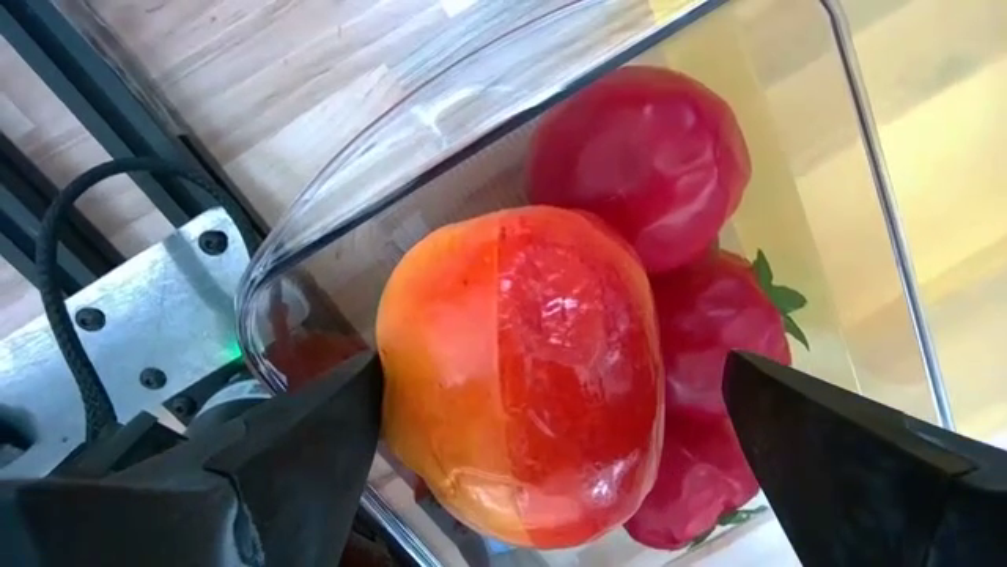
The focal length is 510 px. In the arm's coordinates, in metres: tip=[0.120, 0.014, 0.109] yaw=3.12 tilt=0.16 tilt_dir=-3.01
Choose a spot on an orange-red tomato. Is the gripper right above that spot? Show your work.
Orange-red tomato: pixel (527, 370)
Where the gripper would land: (555, 378)
Offset right in the picture ≈ -0.009 m
Offset up in the picture ≈ 0.011 m
Picture right, in the arm's axes = (cos(yaw), sin(yaw)) = (cos(3.12), sin(3.12)) = (-1.000, 0.022)
Picture up, in the arm's axes = (-sin(yaw), cos(yaw)) = (-0.022, -1.000)
Move = offset right × picture right + offset up × picture up = -0.009 × (-1.000, 0.022) + 0.011 × (-0.022, -1.000) = (0.009, -0.011) m
Goal = tip + move = (0.120, 0.014) + (0.009, -0.011) = (0.129, 0.003) m
Distance to move = √(0.009² + (-0.011)²) = 0.014 m
Lined up (within 0.02 m)? 0.014 < 0.02, so yes
